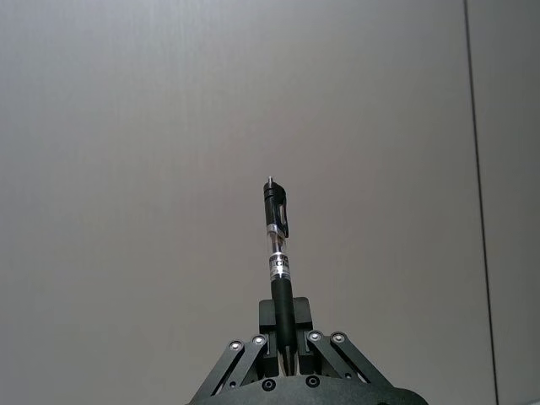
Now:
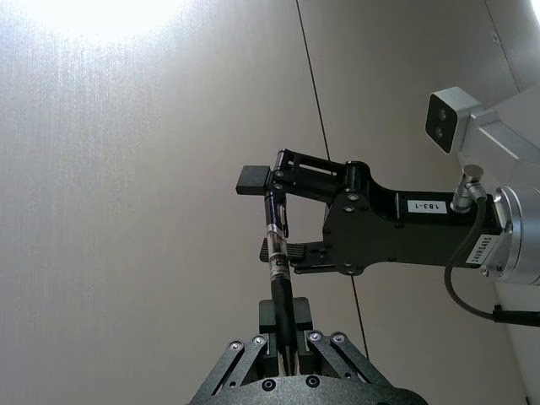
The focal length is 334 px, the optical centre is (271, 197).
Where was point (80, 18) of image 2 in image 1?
out of view
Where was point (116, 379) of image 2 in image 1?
[244, 229]
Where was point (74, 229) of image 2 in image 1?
[199, 93]
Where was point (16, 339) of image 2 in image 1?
[164, 187]
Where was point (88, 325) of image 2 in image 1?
[218, 181]
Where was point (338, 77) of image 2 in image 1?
out of view
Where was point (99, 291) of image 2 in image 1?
[225, 152]
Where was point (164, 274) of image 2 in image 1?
[283, 141]
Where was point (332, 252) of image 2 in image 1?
moved
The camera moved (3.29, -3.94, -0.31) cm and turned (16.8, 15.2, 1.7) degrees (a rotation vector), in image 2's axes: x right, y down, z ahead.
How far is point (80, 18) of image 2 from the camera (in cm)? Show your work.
Match in image 1: out of view, so can't triangulate
Estimated depth ~ 42.7 cm
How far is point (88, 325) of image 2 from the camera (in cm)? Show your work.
Match in image 1: (218, 181)
Lens distortion: small
Corrected for the turn = (218, 181) rotated by (-16.8, -15.2, -1.7) degrees = (118, 287)
Disparity in y = 287 - 325 = -38 px
Pixels from centre = 287 - 197 = 90 px
Depth = (focal length * move down - pixels from centre * move ahead) / disparity = (334 * (-3.94) - 90 * (-0.31)) / (-38) = (-1315.96 - (-27.9)) / (-38) = -1288.06 / (-38) = 33.9 cm
